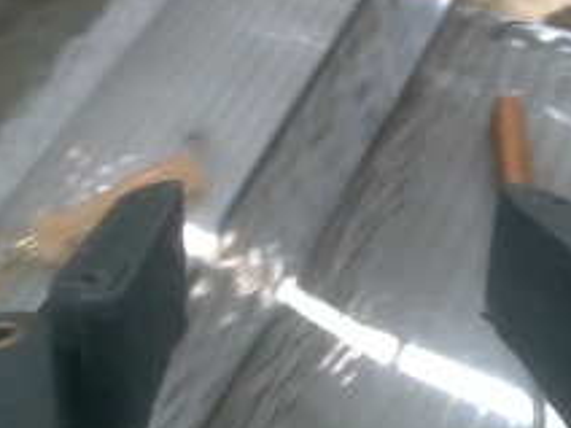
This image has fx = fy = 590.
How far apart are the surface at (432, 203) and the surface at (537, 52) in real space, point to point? 9.4 centimetres
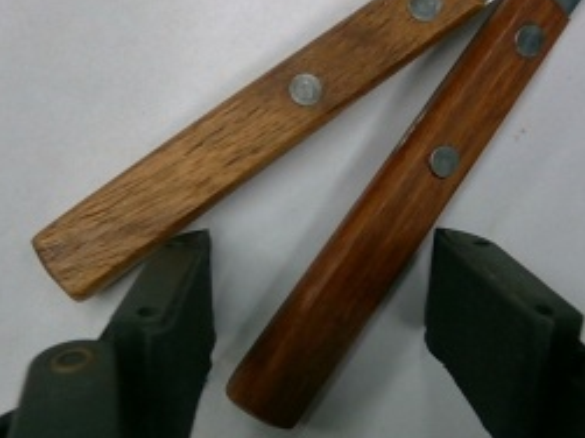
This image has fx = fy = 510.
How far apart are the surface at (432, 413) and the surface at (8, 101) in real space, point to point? 11.1 centimetres
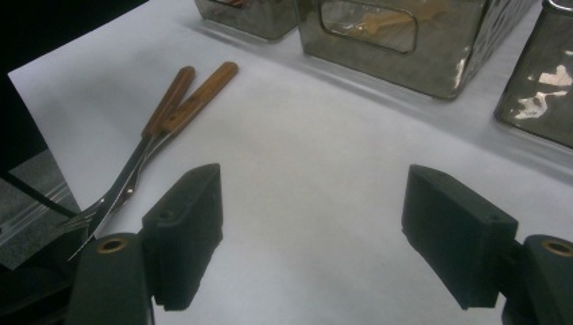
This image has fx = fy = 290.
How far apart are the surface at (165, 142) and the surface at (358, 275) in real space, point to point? 18.9 centimetres
